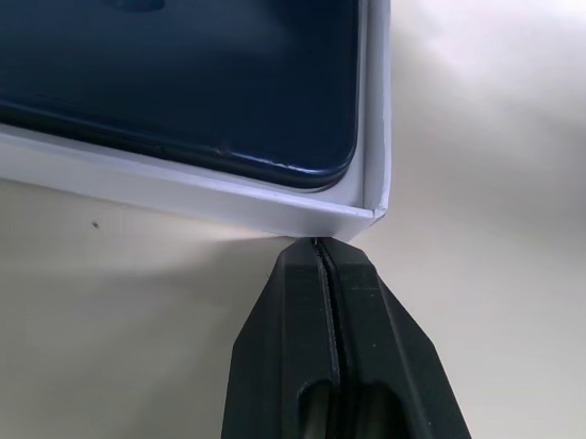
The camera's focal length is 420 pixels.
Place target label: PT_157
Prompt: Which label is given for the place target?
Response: The place target's label is PT_157.

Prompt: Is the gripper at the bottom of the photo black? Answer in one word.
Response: Yes

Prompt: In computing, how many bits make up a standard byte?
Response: Eight bits

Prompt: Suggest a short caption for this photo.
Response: Gripper at a box corner

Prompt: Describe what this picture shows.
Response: A black gripper with its jaws together points at the corner of a white box holding a dark, glossy object with rounded corners, on a pale surface.

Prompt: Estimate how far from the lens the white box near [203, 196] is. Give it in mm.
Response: 86 mm

